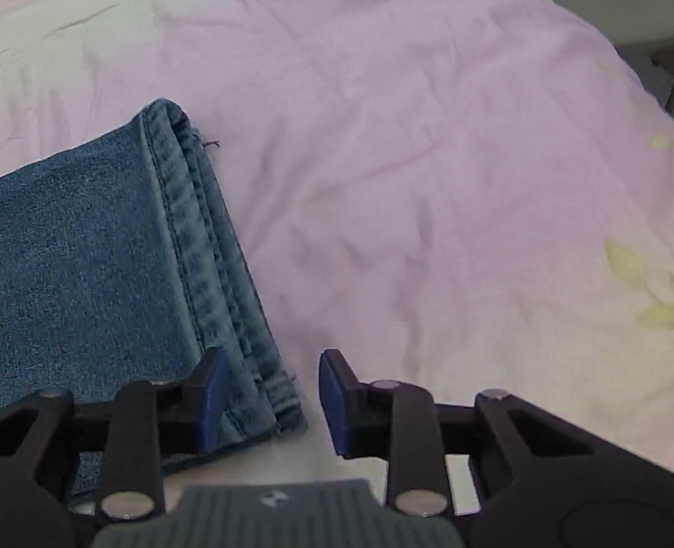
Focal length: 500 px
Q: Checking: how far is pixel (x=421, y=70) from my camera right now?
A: Roughly 27.2 centimetres from the viewpoint.
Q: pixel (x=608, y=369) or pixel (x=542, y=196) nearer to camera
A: Pixel (x=608, y=369), I think.
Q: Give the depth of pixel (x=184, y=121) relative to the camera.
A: Depth: 23.8 centimetres.
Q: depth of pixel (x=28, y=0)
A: 38.5 centimetres from the camera.
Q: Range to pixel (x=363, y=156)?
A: It's about 25.2 centimetres away.
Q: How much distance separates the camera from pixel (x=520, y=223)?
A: Pixel (x=520, y=223) sits about 22.1 centimetres away.
